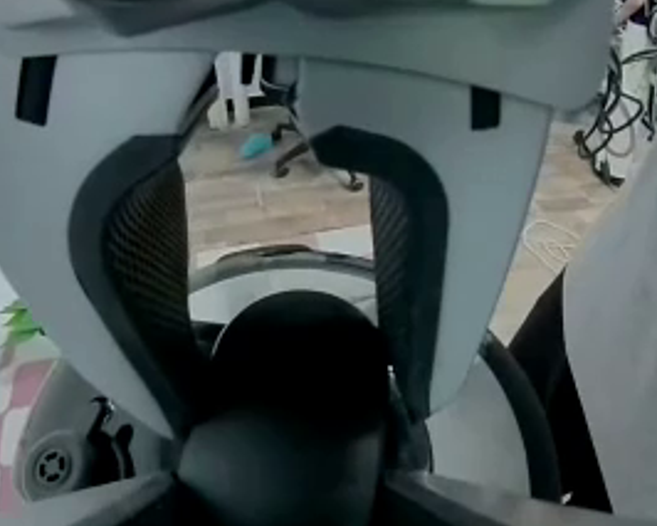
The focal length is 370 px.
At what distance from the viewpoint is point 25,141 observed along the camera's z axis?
0.196 feet

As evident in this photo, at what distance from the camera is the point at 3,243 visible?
0.07 metres

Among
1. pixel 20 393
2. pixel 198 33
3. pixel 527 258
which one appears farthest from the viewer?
pixel 527 258

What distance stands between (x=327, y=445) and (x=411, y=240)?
50 millimetres

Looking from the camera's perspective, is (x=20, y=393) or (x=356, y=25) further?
(x=20, y=393)

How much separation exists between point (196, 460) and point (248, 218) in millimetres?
1660

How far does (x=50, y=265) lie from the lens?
0.07 m

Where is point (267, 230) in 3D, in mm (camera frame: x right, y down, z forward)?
(-264, -144, 1627)

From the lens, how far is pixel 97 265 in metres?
0.07

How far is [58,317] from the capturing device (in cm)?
7.9

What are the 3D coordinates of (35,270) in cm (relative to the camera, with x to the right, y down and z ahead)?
(-6.8, 0.1, 7.2)

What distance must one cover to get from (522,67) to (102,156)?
81mm

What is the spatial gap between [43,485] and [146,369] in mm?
40

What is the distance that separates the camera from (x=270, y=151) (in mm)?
2025

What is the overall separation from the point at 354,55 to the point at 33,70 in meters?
0.06

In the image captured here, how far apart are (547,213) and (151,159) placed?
205.0 centimetres

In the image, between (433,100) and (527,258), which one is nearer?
(433,100)

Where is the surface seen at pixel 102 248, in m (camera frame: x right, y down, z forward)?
(-0.050, -0.004, 0.074)

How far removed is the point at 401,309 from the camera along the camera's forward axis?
0.10 metres

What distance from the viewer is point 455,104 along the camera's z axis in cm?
7.0

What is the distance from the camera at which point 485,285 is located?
3.72 inches

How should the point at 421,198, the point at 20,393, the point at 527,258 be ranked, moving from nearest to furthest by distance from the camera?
the point at 421,198
the point at 20,393
the point at 527,258

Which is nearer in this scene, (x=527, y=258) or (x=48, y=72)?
(x=48, y=72)
